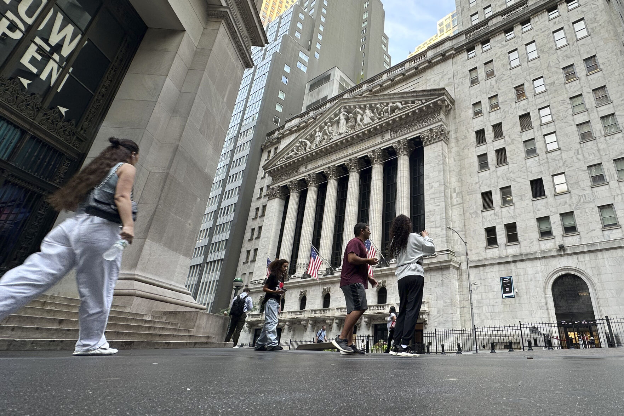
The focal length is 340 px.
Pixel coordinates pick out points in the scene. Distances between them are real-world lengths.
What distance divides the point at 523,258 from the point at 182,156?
81.2ft

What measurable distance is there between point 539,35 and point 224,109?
108 ft

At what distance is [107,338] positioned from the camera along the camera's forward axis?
648 cm

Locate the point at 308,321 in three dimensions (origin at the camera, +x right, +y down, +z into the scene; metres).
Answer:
(-0.31, 11.23, 33.41)

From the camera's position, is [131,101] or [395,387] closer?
[395,387]

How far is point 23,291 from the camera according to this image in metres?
2.80

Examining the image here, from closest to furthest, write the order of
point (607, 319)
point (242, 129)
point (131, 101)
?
point (131, 101) < point (607, 319) < point (242, 129)

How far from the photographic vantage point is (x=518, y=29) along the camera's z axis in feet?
109

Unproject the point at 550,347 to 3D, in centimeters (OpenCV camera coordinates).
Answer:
(1402, 822, 1986)

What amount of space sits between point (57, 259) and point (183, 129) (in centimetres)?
860

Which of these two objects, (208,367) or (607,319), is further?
(607,319)

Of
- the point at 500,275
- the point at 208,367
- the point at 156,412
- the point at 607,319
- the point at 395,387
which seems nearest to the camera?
the point at 156,412

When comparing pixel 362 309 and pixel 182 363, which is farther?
pixel 362 309

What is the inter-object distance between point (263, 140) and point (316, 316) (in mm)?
36973

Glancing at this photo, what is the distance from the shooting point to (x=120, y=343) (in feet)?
21.5

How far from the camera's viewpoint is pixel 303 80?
237ft

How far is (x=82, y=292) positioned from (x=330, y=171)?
126ft

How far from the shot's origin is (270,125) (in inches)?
2458

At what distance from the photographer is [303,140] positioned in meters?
46.4

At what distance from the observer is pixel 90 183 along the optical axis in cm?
343

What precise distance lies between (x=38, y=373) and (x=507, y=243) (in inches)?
1159

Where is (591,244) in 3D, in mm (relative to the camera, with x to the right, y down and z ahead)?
(18660, 2460, 22578)

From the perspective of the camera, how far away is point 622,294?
20.8 metres
